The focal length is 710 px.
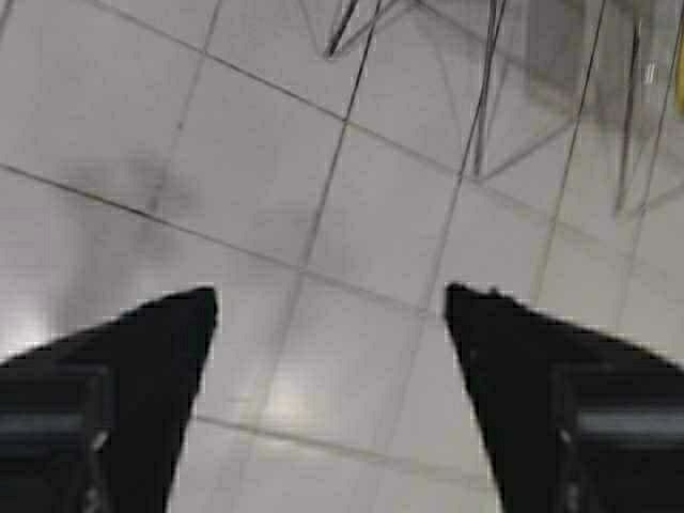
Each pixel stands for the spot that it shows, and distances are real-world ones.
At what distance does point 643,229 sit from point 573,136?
28.1 cm

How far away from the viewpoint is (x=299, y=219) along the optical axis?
1186mm

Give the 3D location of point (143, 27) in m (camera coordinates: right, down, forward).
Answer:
(-0.296, -0.373, 1.065)

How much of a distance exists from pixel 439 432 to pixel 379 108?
598 mm

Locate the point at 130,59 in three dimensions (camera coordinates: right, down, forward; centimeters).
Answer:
(-31.3, -32.2, 105.6)

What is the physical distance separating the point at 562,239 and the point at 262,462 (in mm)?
750

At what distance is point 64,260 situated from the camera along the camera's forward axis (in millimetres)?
1007

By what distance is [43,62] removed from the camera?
996mm

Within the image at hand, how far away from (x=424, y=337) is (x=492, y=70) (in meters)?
0.534

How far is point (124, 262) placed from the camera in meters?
1.047

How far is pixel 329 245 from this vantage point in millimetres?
1208

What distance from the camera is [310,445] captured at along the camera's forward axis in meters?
1.175

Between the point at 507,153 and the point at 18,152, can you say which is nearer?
the point at 18,152

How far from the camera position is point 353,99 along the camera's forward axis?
1.235 meters

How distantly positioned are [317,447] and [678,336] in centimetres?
93.1

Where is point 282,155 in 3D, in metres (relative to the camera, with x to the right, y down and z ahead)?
(-0.097, -0.198, 1.172)

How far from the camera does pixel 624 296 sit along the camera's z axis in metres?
1.527

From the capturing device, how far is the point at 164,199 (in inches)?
42.41

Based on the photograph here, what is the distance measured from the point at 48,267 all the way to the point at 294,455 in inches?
19.05

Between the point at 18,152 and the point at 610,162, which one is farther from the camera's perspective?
the point at 610,162
